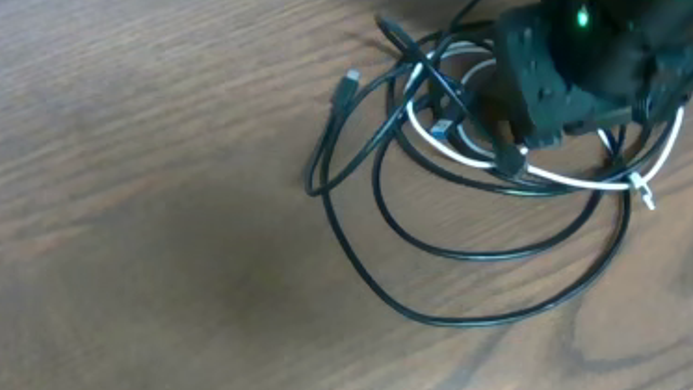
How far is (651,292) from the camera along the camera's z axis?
0.356 meters

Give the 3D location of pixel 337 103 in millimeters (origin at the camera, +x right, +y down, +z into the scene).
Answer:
(-5, -62, 424)

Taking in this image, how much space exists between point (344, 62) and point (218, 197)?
13.2 cm

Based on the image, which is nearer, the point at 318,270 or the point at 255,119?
the point at 318,270

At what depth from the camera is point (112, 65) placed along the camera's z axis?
445mm

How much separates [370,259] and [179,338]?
0.122 meters

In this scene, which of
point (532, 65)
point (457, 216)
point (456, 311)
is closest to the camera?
point (532, 65)

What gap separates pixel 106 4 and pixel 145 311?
236mm

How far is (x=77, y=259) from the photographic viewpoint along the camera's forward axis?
38.4cm

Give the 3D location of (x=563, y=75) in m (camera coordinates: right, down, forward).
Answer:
(0.104, -0.057, 0.286)

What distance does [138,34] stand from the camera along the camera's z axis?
455 mm

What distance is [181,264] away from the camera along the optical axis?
14.93 inches

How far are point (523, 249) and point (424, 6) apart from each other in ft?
0.660

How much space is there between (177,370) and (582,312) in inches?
9.57

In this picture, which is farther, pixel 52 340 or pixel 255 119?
pixel 255 119

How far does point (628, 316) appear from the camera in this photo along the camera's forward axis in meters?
0.350

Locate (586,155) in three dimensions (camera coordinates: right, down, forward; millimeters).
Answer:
(163, -27, 399)

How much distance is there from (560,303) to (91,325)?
27.9cm

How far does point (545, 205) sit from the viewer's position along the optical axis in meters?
0.384

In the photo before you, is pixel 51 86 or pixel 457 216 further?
pixel 51 86

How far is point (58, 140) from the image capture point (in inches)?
16.57

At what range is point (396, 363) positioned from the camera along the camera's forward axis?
1.136ft

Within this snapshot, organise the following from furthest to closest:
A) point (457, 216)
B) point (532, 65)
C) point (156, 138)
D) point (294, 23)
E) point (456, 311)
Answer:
point (294, 23), point (156, 138), point (457, 216), point (456, 311), point (532, 65)
